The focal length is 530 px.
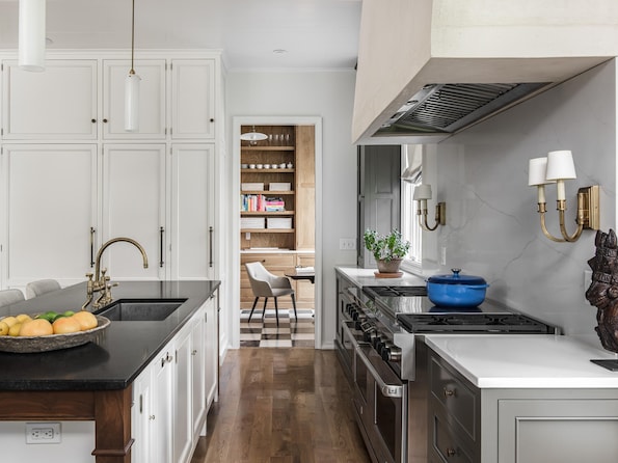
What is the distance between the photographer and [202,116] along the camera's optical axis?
4780mm

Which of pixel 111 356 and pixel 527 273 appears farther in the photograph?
pixel 527 273

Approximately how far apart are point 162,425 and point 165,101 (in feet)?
11.2

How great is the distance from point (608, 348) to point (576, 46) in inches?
34.5

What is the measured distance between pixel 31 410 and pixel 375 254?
2.95 meters

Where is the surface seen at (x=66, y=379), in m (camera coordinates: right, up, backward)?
(-0.66, -0.40, -1.46)

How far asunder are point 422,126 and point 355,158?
2350 millimetres

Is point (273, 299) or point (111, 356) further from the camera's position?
point (273, 299)

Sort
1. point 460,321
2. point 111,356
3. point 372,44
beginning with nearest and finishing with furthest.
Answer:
1. point 111,356
2. point 460,321
3. point 372,44

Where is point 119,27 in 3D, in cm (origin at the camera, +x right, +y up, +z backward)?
(-151, 163, -428)

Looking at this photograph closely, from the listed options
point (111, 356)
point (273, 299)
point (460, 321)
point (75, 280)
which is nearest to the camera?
point (111, 356)

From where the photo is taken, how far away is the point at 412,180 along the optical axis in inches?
178

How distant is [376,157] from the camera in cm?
499

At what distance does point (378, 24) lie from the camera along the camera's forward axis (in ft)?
7.67

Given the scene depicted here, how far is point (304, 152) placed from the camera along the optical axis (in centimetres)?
795

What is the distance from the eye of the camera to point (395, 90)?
6.38 feet

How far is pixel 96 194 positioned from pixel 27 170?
0.67 m

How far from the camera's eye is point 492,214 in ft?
8.51

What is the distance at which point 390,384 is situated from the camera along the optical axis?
6.76 feet

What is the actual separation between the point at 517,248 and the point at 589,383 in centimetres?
102

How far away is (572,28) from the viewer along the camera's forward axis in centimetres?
153

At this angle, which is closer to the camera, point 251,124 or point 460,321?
point 460,321

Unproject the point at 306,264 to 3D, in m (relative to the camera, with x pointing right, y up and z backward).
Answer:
(-0.03, -0.48, -7.76)
